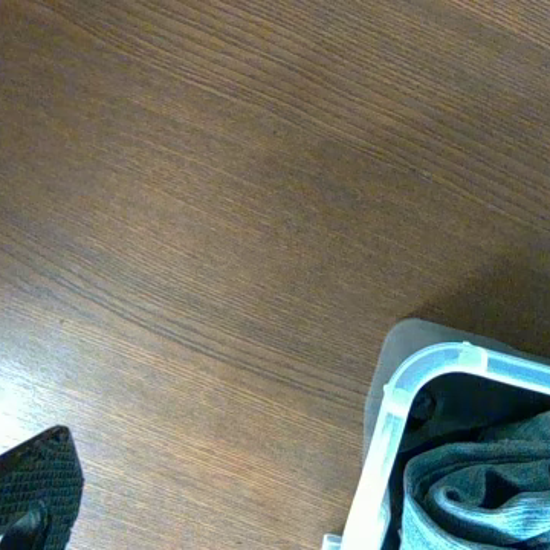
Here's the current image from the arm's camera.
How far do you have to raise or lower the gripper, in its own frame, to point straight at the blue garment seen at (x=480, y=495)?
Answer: 10.5 centimetres down.
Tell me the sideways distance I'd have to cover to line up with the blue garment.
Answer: 6.7 centimetres right.
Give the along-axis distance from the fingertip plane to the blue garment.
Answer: About 7.7 centimetres.
